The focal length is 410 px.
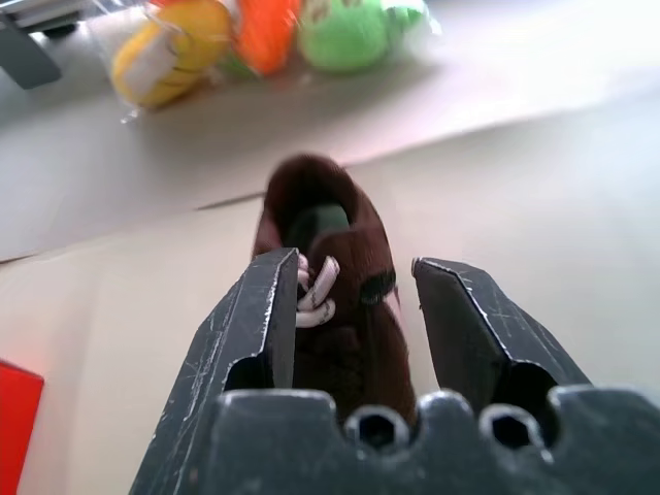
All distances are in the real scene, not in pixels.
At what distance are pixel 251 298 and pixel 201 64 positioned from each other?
0.891 feet

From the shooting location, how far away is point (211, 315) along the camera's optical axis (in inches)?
2.78

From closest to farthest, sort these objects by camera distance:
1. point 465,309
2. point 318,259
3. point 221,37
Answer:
point 465,309, point 318,259, point 221,37

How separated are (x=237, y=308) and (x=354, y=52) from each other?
0.26 metres

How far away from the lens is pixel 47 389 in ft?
0.64

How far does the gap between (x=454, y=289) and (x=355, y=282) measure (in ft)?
0.22

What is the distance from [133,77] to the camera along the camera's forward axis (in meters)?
0.29

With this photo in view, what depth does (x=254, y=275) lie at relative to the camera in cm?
7.8

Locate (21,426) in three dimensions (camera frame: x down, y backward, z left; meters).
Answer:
(0.083, -0.185, 0.140)

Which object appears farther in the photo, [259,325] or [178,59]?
[178,59]

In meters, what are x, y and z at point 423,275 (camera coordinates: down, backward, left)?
(0.007, -0.095, -0.023)

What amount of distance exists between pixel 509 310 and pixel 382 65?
257mm

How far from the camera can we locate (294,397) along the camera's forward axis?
5.2 cm

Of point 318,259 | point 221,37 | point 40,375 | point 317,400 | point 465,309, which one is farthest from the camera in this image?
point 221,37

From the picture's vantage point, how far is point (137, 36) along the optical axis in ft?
0.91

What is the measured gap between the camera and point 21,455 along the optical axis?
18.1 centimetres

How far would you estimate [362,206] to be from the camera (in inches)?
6.68

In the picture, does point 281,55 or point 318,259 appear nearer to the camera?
point 318,259

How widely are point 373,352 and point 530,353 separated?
0.279 ft

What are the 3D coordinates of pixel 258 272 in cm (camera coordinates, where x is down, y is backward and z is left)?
(0.5, -7.9, 1.3)

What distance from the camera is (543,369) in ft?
0.20

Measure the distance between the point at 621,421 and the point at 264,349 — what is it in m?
0.05

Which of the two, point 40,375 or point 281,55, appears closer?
point 40,375
